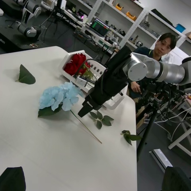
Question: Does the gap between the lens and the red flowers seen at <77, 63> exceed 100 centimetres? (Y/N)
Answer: N.

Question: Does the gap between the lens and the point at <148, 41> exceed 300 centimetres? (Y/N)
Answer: Y.

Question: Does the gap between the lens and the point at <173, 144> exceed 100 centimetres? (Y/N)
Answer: Y.

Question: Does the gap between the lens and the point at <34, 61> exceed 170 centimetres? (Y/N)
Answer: N.

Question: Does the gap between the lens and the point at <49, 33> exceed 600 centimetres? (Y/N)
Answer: N.

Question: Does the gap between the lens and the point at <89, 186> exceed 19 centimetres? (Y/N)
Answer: Y.

